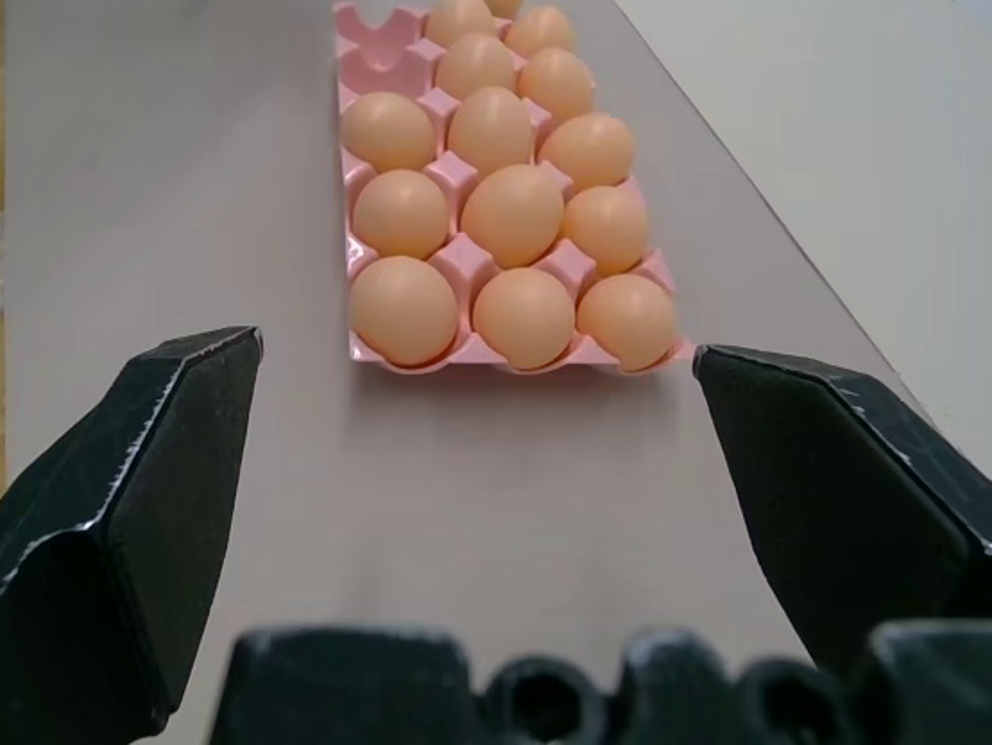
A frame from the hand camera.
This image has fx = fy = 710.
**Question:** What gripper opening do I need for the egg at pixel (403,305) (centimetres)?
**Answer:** approximately 4.2 centimetres

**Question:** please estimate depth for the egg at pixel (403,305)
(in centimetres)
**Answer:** approximately 25.4 centimetres

